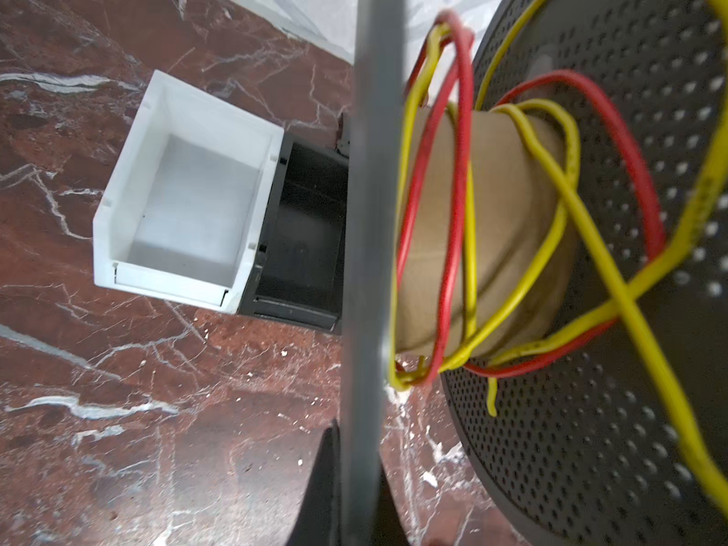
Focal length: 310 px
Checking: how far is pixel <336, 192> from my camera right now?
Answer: ~39.8 centimetres
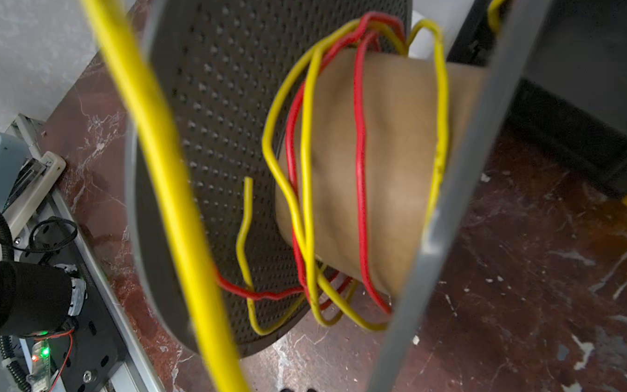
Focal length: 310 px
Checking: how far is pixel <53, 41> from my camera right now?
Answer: ~45.2 centimetres
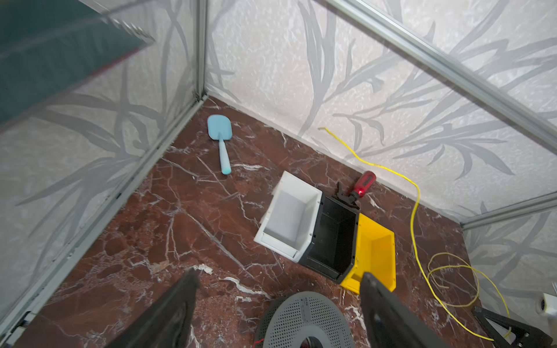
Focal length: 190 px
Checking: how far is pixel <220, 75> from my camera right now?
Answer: ~65.6 centimetres
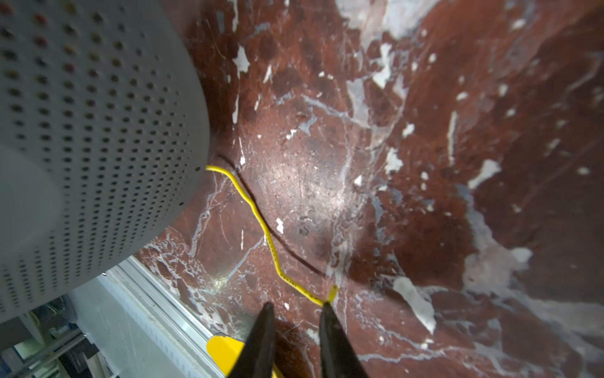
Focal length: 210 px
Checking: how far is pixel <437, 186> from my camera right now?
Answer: ~7.8 centimetres
